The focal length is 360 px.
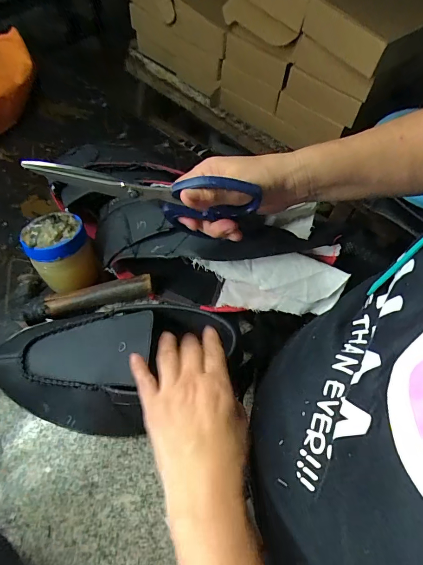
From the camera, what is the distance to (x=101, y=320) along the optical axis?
1.341 ft

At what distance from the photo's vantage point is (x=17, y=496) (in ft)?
1.220

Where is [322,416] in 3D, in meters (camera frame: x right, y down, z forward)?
(0.077, 0.093, 0.253)

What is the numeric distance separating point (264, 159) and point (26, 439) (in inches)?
15.11

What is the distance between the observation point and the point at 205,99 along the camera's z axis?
125.2 cm

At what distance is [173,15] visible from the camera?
1.068 m

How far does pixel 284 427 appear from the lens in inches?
10.91

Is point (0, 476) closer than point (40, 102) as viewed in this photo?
Yes

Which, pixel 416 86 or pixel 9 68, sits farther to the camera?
pixel 416 86

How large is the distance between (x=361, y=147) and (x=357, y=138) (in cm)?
1.2

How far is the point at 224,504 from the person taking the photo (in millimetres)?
240

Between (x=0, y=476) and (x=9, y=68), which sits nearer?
(x=0, y=476)

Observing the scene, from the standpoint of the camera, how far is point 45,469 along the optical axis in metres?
0.386

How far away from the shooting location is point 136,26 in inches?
51.11

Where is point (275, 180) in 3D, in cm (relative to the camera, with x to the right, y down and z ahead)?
(5.6, -8.9, 31.8)

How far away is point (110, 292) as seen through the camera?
18.35 inches

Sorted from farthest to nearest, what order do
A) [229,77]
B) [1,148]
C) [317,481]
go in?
[229,77]
[1,148]
[317,481]

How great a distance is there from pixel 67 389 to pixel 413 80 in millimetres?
936

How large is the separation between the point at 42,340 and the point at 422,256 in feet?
1.242

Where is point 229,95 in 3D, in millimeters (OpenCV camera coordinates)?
(53, -538, 1047)

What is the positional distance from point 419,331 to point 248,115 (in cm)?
101.4

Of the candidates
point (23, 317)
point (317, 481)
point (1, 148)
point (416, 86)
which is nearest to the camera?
point (317, 481)

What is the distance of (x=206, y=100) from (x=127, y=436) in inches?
45.92
